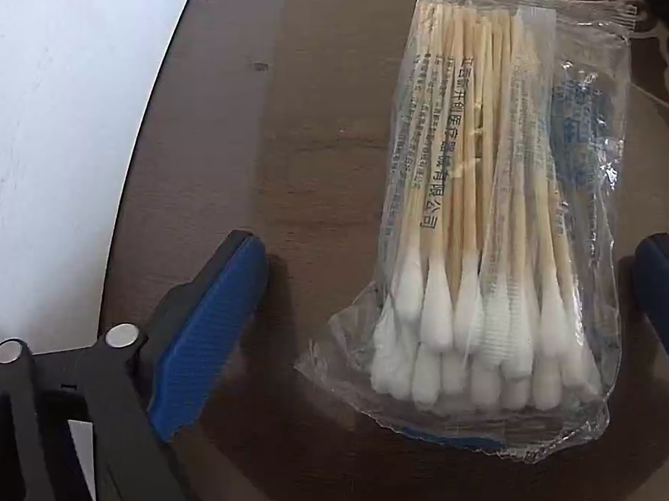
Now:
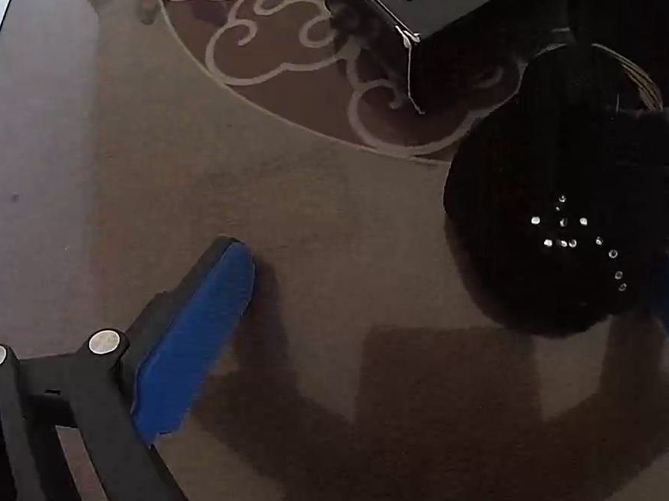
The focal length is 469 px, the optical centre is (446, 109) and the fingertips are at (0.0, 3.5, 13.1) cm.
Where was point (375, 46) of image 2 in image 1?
out of view
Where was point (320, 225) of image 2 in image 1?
[649, 173]
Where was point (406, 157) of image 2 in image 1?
out of view
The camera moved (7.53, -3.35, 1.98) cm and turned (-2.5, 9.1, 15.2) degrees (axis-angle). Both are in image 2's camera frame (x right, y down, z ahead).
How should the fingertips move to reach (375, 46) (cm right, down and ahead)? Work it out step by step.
Same point in image 1: out of view, so can't triangulate
Estimated depth ~ 13.0 cm
Right of the camera = (x - centre x) * depth / focal length = (375 - 446) * 13.0 / 469 = -2.0 cm
Down from the camera = (y - centre y) * depth / focal length = (46 - 109) * 13.0 / 469 = -1.7 cm
Offset = (right, down, depth) - fingertips = (-2.0, -1.7, 13.0) - (0.0, 3.5, 13.1) = (-2.0, -5.2, -0.1) cm
Between the fingers? no
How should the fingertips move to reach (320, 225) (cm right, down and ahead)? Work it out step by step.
Same point in image 1: (649, 173)
Lens distortion: too large to triangulate
Estimated depth ~ 12.0 cm
Right of the camera ~ -3.4 cm
Down from the camera ~ 3.1 cm
Offset = (right, down, depth) - fingertips = (-3.4, 3.1, 12.0) - (0.0, 3.5, 13.1) = (-3.4, -0.4, -1.1) cm
Between the fingers? maybe
